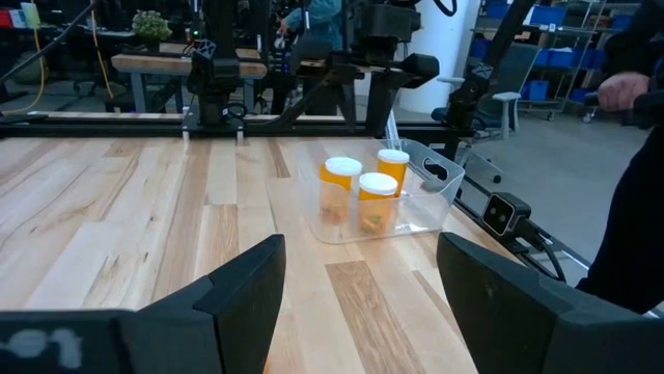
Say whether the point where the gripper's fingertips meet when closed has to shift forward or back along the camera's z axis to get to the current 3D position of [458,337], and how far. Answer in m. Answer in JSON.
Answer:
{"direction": "forward", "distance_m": 0.184}

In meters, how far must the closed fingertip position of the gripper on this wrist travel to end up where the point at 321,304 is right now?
0.225

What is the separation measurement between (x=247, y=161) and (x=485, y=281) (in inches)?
22.27

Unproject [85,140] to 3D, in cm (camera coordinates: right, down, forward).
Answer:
(-46.9, -9.3, 62.6)

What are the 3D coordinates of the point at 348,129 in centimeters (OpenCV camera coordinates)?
(3.0, -13.8, 76.1)

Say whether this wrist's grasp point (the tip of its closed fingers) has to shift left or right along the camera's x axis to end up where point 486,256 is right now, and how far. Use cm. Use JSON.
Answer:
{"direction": "right", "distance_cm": 2.8}

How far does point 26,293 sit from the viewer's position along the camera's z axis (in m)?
0.293

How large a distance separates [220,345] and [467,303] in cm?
6.0

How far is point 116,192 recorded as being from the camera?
466mm

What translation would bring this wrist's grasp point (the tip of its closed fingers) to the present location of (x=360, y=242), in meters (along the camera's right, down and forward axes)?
(0.021, 0.044, 0.301)

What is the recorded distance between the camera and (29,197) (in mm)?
433

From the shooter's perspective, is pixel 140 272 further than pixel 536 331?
Yes

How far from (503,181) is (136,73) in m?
2.584

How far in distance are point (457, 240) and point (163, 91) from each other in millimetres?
3052

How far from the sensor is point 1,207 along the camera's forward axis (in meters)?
0.408

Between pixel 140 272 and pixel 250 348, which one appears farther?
pixel 140 272

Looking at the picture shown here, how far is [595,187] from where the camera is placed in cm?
268.5

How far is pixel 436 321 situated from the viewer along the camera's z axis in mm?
308

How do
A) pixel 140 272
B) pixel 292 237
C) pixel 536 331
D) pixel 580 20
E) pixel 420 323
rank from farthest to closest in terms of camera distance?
pixel 580 20 > pixel 292 237 > pixel 140 272 > pixel 420 323 > pixel 536 331

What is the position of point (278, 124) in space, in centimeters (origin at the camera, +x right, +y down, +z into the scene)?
(-12.6, -14.9, 75.8)

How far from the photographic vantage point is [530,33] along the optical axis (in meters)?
3.974

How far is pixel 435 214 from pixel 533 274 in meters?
0.365

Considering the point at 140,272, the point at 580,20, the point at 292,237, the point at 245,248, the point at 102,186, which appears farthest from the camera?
the point at 580,20

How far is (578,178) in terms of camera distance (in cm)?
284.2

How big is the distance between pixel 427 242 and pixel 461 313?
0.345 meters

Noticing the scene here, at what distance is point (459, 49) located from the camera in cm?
347.9

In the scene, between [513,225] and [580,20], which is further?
[580,20]
